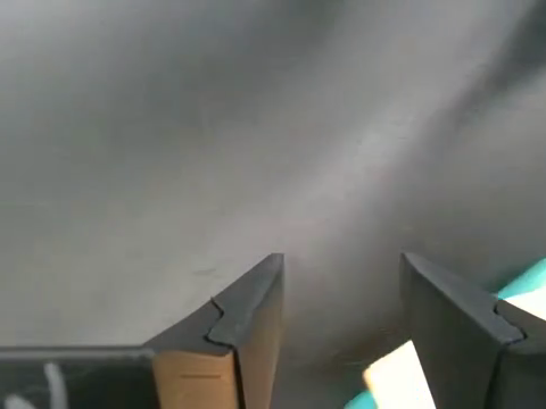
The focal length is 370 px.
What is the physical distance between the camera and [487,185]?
32.0 cm

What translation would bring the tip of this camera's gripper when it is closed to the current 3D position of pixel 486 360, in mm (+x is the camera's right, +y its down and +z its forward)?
(15, 7, -48)

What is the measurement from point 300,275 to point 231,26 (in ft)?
0.770

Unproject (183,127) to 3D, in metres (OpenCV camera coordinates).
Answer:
(-0.071, -0.062, 0.306)

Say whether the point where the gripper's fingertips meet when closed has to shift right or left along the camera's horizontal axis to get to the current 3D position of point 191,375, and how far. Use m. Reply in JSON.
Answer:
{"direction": "left", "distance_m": 0.030}

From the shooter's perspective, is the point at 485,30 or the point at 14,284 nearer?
the point at 14,284

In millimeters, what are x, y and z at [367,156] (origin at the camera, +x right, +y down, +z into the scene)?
(83, -42, 315)

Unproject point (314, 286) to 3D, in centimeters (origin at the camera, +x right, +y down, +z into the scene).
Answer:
(3.2, 6.2, 27.5)

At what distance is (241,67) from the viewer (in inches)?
13.03

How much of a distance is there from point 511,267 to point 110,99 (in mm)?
362

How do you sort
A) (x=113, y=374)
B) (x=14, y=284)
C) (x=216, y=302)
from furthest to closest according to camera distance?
1. (x=14, y=284)
2. (x=216, y=302)
3. (x=113, y=374)

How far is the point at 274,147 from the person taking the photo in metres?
0.309

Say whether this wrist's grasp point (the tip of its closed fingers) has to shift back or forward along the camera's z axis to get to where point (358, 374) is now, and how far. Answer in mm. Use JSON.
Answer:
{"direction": "forward", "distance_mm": 150}

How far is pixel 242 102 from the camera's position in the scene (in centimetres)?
31.9

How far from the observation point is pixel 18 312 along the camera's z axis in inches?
9.92

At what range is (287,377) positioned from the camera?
0.832 feet

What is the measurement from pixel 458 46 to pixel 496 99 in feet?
0.229

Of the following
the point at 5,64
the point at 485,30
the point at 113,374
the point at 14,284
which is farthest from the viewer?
the point at 485,30

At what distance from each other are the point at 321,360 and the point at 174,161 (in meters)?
0.186

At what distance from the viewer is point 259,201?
0.960ft

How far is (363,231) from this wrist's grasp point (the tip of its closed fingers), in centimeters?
19.3

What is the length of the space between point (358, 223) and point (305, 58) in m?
0.163

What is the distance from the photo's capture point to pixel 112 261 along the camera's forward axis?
0.268 m

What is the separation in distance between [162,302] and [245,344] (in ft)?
0.709

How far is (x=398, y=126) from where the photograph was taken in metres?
0.329

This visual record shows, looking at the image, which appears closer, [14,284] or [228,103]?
[14,284]
